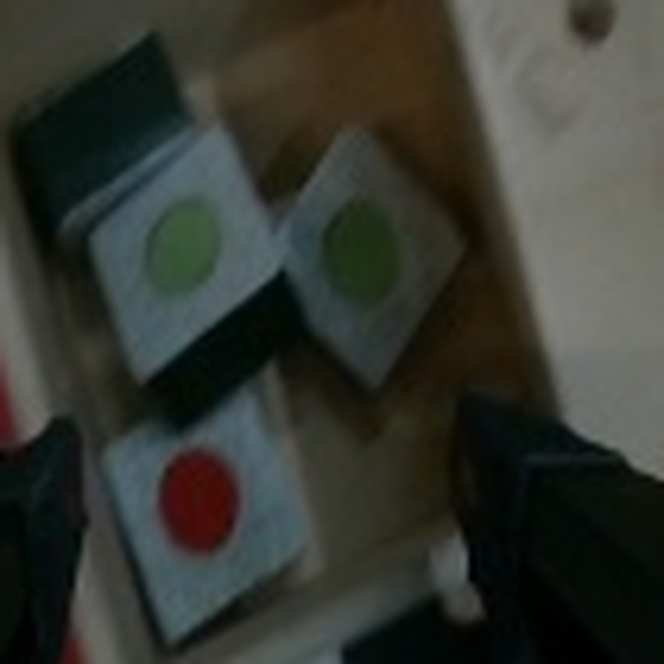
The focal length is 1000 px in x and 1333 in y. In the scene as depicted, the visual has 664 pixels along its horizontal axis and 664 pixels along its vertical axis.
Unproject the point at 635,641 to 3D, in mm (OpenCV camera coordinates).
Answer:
(29, 22, 99)

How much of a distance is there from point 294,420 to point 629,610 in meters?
0.157

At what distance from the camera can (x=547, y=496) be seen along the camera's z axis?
0.116m

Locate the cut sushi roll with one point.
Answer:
(230, 319)

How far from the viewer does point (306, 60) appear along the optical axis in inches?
10.40

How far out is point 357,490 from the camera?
0.823 feet

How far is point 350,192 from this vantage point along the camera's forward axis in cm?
25.1

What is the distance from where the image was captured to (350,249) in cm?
25.0

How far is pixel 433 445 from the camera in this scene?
25.6cm

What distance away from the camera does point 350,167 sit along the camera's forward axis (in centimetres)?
25.2

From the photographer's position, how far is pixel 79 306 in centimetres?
24.3

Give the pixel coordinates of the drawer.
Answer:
(41,34)

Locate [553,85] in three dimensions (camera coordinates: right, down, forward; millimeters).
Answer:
(36, -30, 168)
